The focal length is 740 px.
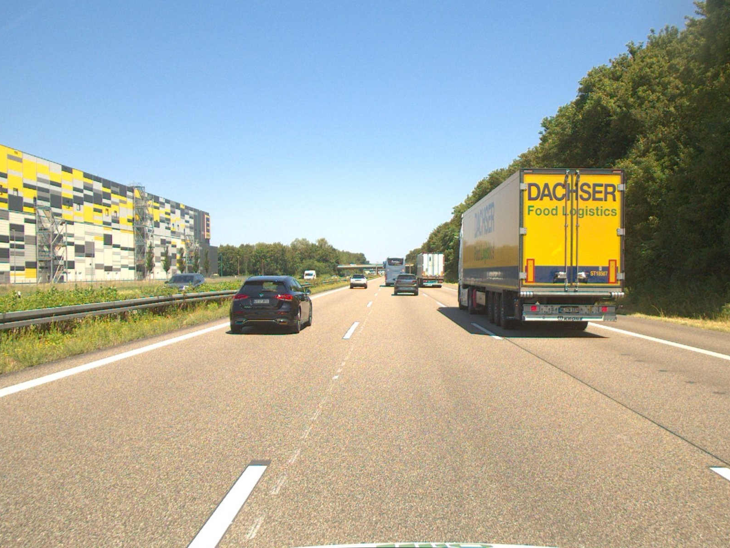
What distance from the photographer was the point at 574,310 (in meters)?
17.1

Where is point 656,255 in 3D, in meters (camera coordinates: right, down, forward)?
(14.69, -0.86, 36.50)

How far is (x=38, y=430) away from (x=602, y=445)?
5.44 metres

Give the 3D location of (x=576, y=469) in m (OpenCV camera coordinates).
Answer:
(1.68, 1.48, 5.83)

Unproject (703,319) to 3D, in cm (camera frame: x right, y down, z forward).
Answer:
(1160, 149, 2477)

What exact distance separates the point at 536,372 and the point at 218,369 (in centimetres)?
510

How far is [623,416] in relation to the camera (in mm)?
7923

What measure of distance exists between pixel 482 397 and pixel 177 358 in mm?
6528

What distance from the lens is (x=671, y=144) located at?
3831cm

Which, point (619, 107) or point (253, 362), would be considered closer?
point (253, 362)

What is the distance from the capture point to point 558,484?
5.51 m

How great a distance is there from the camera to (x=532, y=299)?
17.3m

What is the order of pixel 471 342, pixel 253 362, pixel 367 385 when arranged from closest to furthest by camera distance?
pixel 367 385 → pixel 253 362 → pixel 471 342

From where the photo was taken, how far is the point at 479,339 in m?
17.3

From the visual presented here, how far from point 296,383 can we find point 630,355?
690 centimetres

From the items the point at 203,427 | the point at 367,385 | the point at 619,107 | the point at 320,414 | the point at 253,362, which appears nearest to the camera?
the point at 203,427

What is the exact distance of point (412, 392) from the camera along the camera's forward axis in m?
9.63

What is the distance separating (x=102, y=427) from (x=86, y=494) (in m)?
2.43

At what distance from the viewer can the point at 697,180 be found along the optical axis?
33.8m

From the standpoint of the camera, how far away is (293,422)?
7.71 metres

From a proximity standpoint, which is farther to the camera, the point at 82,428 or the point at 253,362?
the point at 253,362

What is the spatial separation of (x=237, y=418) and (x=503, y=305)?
1459 cm

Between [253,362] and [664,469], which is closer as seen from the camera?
[664,469]
